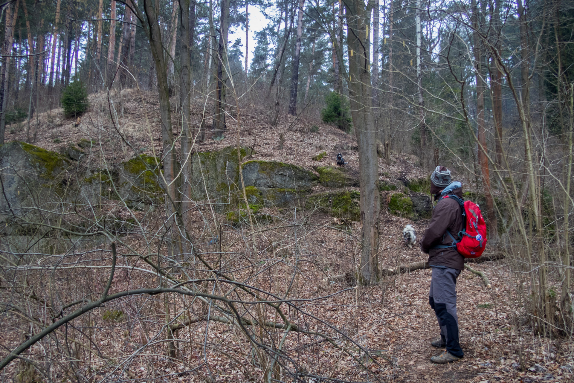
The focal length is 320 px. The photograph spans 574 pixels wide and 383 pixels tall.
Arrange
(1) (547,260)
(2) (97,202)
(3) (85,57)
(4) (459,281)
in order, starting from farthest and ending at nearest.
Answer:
(3) (85,57), (2) (97,202), (4) (459,281), (1) (547,260)

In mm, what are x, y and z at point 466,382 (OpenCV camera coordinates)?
(1541, 1639, 2707)

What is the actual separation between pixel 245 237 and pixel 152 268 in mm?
1879

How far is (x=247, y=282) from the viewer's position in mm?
2381

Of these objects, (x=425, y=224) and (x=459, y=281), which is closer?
(x=459, y=281)

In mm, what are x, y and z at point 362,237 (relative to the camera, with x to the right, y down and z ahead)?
(1360, 829, 5691)

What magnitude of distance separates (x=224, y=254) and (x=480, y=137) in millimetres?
7991

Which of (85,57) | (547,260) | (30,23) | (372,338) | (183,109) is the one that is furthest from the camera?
(85,57)

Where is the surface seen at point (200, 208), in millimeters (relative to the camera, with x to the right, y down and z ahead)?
(-946, 184, 3467)

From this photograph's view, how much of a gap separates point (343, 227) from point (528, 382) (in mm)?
6355

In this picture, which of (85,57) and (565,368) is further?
(85,57)

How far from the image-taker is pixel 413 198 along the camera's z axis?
10727mm

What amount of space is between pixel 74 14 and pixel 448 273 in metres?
15.5

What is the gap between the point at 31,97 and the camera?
13.4m

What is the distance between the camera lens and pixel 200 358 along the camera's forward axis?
2.74m

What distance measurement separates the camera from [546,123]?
5.05 metres

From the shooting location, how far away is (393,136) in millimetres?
13156

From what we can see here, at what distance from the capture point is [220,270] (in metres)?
2.04

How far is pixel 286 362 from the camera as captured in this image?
2998 millimetres

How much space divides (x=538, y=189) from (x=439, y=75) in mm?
1983

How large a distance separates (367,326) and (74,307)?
3.46 metres

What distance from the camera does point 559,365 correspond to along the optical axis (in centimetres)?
274

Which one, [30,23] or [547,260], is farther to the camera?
[30,23]
